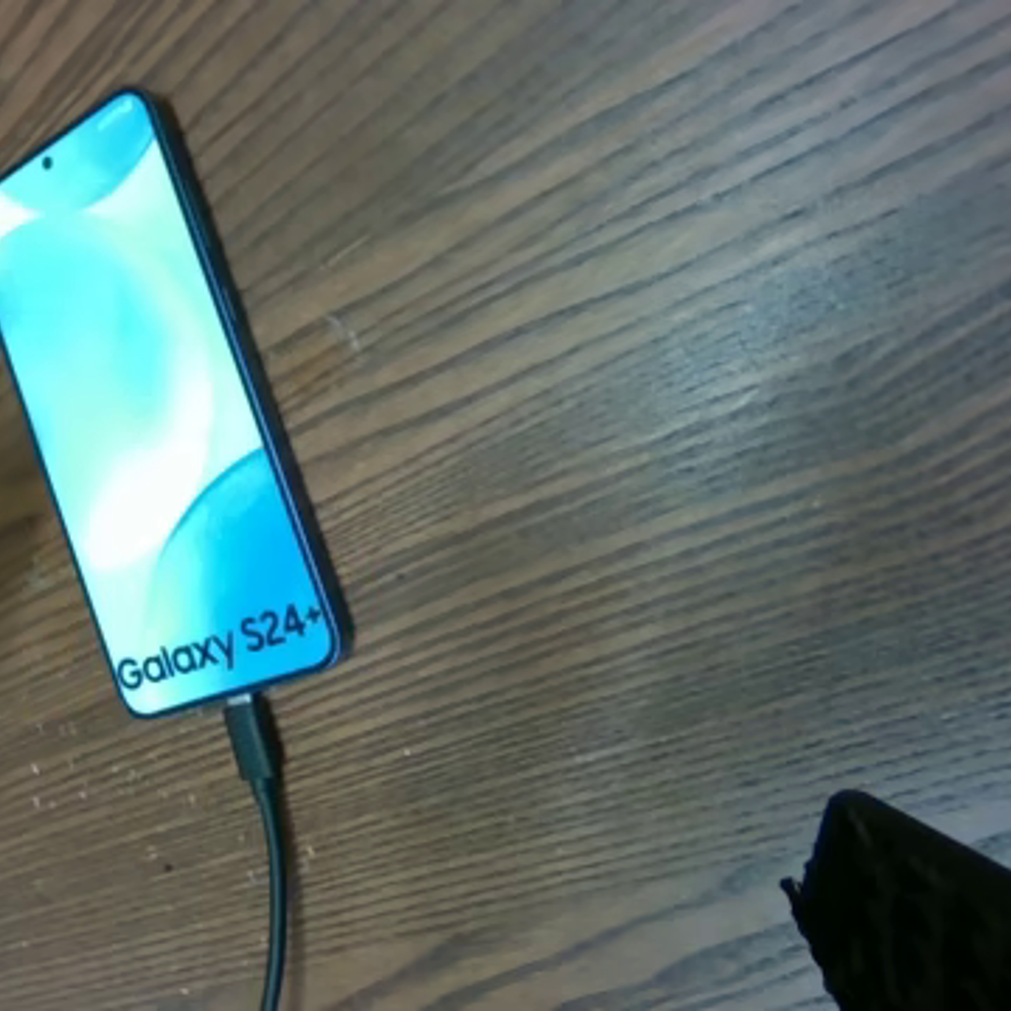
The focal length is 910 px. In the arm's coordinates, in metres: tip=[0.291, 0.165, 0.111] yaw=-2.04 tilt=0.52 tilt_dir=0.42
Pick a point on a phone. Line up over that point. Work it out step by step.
Phone: at (203, 571)
Spot straight below the gripper: (593, 603)
Gap right in the image ≈ -0.101 m
Gap up in the image ≈ -0.001 m
Image right, in the arm's axes = (cos(yaw), sin(yaw)) = (cos(-2.04), sin(-2.04)) = (-0.452, -0.892)
Image up, in the arm's axes = (-sin(yaw), cos(yaw)) = (0.892, -0.452)
Move = gap right × image right + gap up × image up = -0.101 × (-0.452, -0.892) + (-0.001) × (0.892, -0.452) = (0.045, 0.091) m
New position = tip + move = (0.291, 0.165) + (0.045, 0.091) = (0.336, 0.256) m
Length of the move = √(0.045² + 0.091²) = 0.102 m
Lined up to begin with (within 0.02 m)? 0.102 ≥ 0.02, so no
